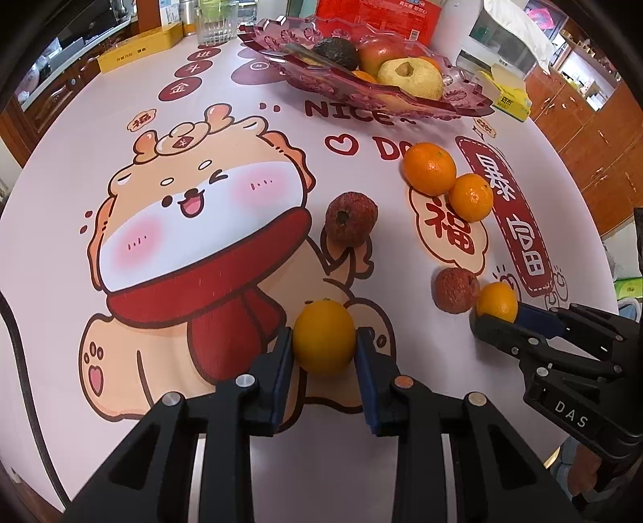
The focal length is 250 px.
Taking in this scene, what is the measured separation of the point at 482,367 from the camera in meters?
0.14

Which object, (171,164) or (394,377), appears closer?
(394,377)

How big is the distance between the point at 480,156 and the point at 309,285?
0.27 meters

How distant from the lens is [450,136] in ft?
0.77

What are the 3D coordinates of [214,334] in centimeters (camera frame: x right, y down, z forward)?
(-5.7, 3.3, 12.3)

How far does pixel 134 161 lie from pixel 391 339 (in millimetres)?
245

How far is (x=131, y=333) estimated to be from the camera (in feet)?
0.37

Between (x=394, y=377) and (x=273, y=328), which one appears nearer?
(x=394, y=377)

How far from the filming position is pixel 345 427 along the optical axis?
11.6 cm

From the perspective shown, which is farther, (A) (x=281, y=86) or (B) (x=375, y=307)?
(A) (x=281, y=86)

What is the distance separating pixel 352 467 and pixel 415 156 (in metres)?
0.21

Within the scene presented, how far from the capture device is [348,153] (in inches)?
7.30

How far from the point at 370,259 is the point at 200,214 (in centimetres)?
11.5

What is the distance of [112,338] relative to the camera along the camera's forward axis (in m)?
0.11

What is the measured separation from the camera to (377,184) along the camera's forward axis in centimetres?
17.8

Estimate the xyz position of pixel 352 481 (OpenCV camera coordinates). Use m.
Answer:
(0.019, 0.120, 0.104)

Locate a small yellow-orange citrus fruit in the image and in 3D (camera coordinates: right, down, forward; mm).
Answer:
(324,337), at (2, 27, 101)

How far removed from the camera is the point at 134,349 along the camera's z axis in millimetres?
110
